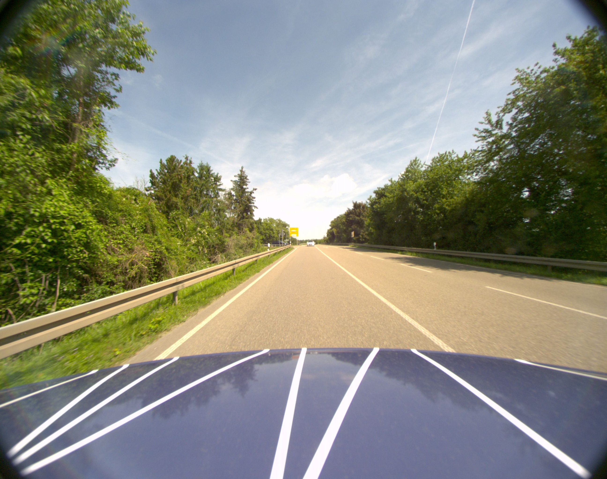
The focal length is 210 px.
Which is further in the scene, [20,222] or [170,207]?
[170,207]

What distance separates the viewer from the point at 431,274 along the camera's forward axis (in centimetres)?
976

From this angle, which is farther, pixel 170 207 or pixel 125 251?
pixel 170 207

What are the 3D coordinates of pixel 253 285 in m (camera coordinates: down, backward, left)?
(1.64, -8.04, 1.95)

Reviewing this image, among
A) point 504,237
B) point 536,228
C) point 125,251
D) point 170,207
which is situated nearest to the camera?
point 125,251

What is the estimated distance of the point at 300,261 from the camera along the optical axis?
51.9 ft

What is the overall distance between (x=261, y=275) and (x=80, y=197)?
6.63 metres

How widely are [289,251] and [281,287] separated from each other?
69.4 feet

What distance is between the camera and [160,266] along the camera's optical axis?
9843 millimetres

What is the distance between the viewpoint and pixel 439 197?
2195 centimetres

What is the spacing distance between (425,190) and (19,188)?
2672 centimetres

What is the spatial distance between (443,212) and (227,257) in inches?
845

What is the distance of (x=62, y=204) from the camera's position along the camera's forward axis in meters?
5.25

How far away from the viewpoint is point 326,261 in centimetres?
1545

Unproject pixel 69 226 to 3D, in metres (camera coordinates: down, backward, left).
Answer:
(-0.38, -5.36, 5.92)

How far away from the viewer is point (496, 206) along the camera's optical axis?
44.1 feet

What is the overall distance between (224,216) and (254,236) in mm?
4373

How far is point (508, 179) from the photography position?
472 inches

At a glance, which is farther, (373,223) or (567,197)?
(373,223)

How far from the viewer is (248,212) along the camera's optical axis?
29451 millimetres

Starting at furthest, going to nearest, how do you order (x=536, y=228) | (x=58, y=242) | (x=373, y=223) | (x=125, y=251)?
(x=373, y=223), (x=536, y=228), (x=125, y=251), (x=58, y=242)

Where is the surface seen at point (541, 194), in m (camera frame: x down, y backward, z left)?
(-2.79, -12.43, -13.78)

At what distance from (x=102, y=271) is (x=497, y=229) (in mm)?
21596
